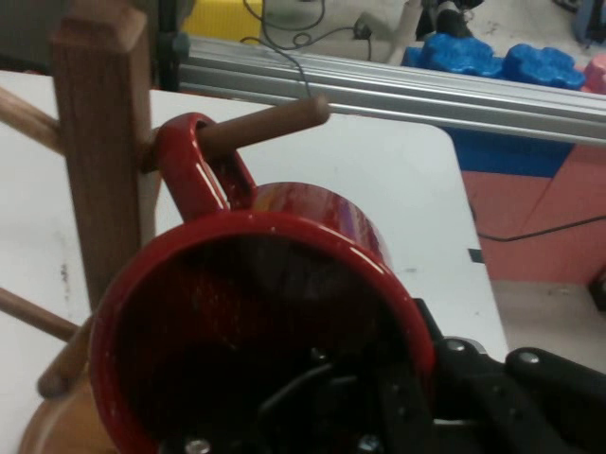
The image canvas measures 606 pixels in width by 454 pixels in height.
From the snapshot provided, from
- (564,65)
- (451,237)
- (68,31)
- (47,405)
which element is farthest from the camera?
(564,65)

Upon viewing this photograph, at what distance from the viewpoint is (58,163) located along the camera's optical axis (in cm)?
57.5

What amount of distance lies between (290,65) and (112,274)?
2.163 feet

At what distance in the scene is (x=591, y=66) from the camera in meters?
1.058

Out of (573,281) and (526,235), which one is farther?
(573,281)

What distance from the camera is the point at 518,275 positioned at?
4.315 ft

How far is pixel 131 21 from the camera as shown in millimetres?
191

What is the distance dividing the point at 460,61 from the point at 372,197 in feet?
1.568

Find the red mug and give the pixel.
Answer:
(274,311)

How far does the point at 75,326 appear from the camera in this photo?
293 mm

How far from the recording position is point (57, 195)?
54.4 centimetres

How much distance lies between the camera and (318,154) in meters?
0.644

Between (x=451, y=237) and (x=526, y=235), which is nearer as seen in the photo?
(x=451, y=237)

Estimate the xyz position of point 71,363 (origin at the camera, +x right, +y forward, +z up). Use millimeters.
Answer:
(-83, 206, -49)

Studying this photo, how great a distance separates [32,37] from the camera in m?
0.727

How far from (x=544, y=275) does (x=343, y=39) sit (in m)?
1.142

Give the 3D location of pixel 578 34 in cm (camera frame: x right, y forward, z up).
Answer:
(113.7, 239.6, 79.8)

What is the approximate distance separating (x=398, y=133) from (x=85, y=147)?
53.0 centimetres
